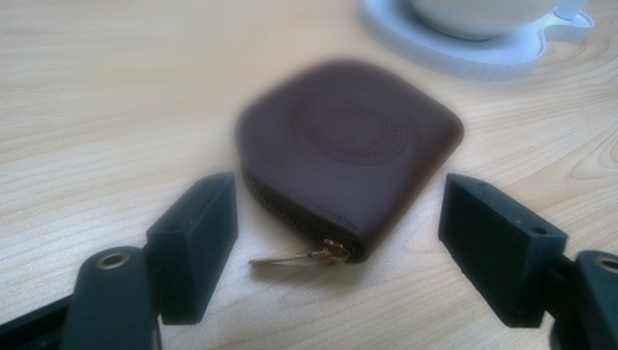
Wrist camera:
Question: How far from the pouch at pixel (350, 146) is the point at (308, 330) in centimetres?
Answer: 7.8 centimeters

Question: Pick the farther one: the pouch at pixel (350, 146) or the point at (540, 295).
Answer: the pouch at pixel (350, 146)

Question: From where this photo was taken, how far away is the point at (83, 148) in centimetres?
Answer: 15.4 centimeters

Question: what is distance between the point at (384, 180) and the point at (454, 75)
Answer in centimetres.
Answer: 16.0 centimeters

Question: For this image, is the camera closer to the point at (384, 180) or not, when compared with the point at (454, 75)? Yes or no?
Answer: yes

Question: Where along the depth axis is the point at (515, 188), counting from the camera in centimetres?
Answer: 17.8 centimeters

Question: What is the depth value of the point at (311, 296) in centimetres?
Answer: 12.5 centimeters

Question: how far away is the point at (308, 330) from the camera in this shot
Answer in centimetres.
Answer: 11.7 centimeters

